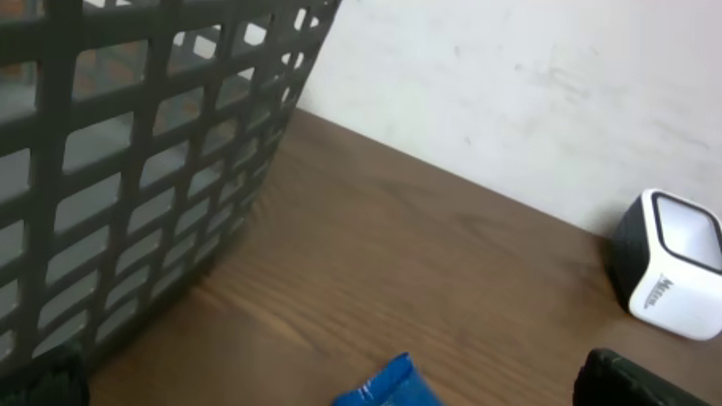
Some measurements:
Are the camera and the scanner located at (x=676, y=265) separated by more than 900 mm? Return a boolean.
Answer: false
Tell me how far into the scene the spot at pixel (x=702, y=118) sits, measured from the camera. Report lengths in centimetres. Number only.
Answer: 54.5
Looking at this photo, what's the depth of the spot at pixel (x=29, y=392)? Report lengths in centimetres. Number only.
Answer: 8.0
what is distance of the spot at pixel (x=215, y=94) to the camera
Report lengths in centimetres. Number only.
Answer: 19.0
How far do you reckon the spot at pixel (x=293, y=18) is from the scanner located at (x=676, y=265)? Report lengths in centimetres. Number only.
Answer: 42.0
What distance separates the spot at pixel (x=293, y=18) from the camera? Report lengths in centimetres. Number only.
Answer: 21.8
